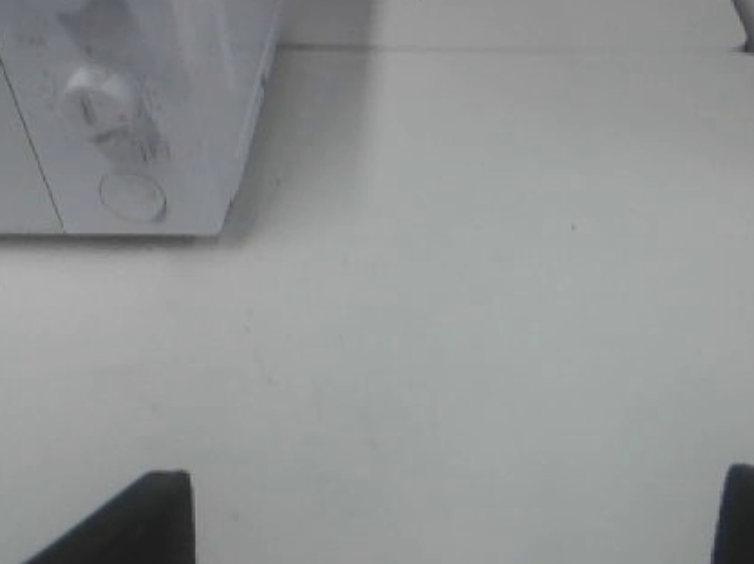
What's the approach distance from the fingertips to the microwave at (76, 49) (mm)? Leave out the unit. 371
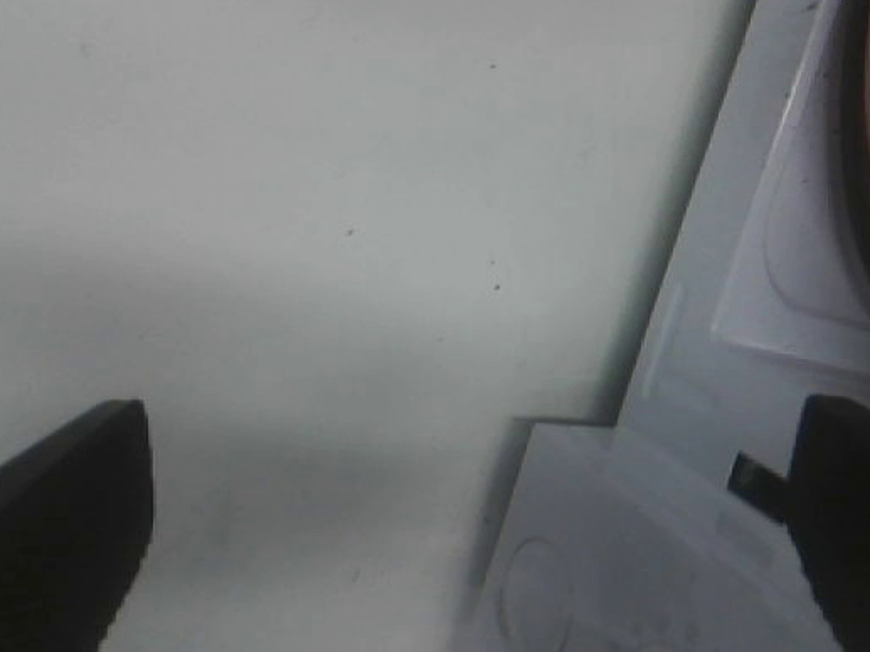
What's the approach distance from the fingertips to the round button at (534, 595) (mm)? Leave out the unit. 106
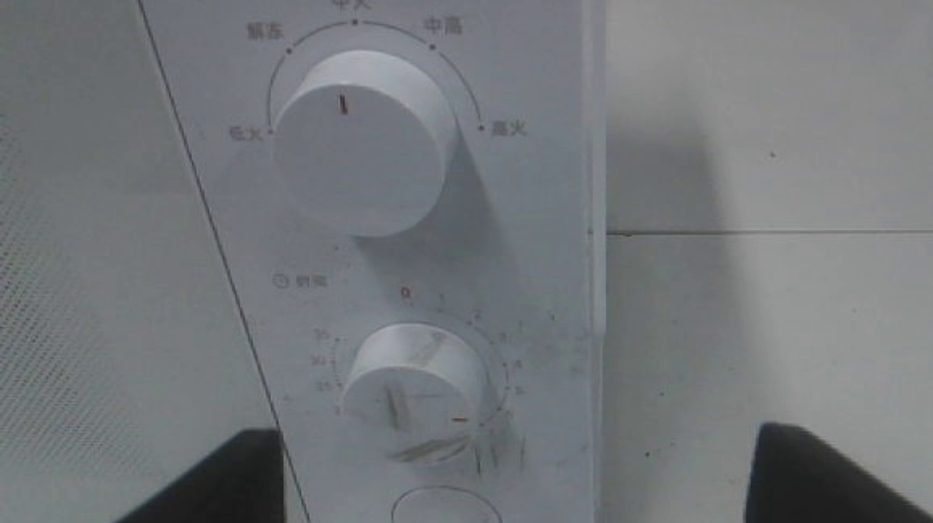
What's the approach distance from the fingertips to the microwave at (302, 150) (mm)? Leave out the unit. 65
